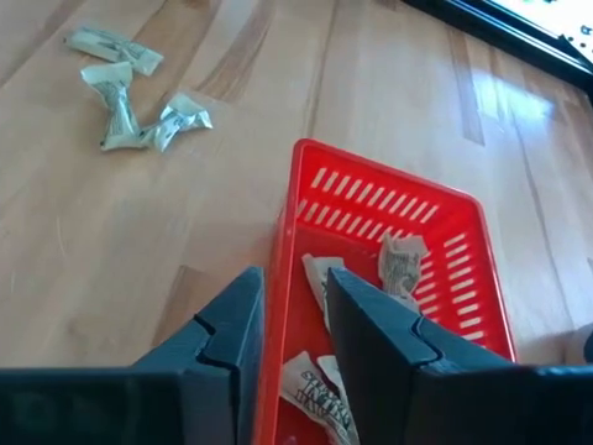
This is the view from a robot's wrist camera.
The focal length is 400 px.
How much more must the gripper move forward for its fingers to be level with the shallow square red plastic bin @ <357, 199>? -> 12.0 cm.
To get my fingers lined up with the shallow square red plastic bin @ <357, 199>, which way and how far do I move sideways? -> Right: 4.1 cm.
